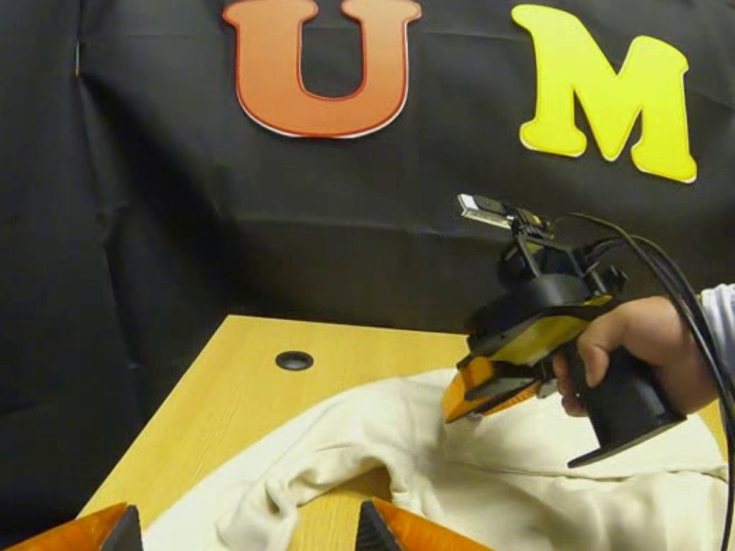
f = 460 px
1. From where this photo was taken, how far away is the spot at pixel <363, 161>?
Measured from the camera, the spot at pixel <363, 161> is 0.664 meters away.
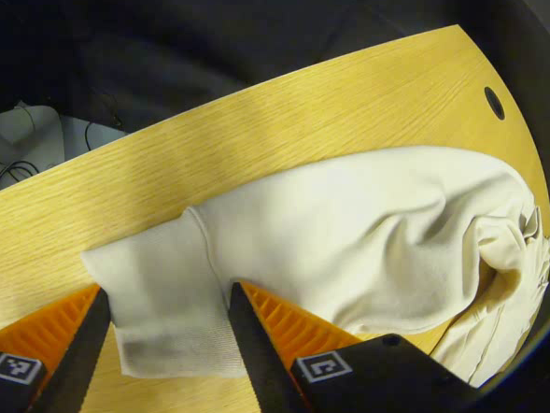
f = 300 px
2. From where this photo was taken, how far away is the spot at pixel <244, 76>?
Measured from the camera, the spot at pixel <244, 76> is 0.746 meters away.
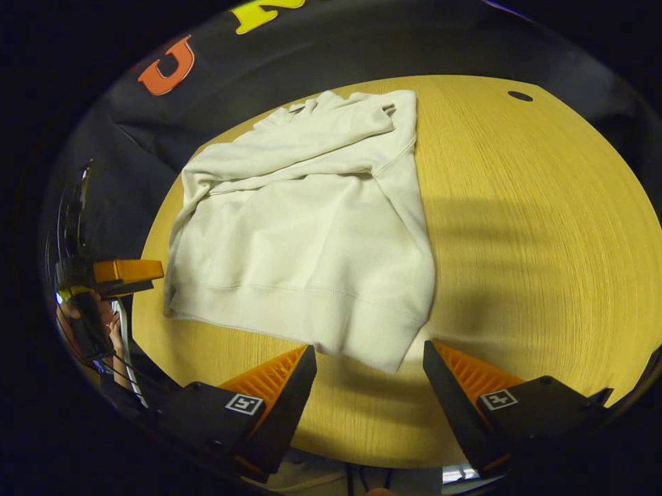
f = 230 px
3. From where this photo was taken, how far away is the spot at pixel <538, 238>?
Measured from the camera, the spot at pixel <538, 238> is 0.130 meters away.
